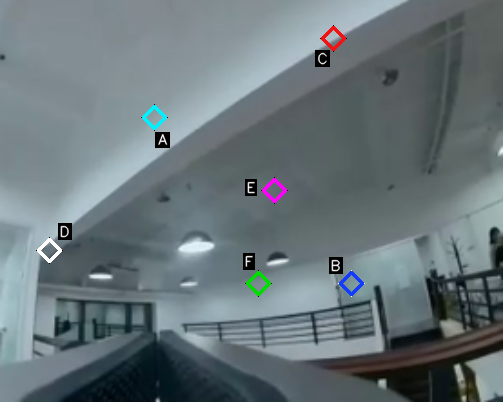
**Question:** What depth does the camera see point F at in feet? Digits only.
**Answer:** 26.0

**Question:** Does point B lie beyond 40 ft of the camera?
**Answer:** no

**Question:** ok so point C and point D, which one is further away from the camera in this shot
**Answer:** point D

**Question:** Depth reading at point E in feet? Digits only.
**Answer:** 17.8

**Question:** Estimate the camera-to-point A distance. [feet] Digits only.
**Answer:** 5.4

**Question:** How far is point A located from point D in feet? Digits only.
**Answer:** 8.2

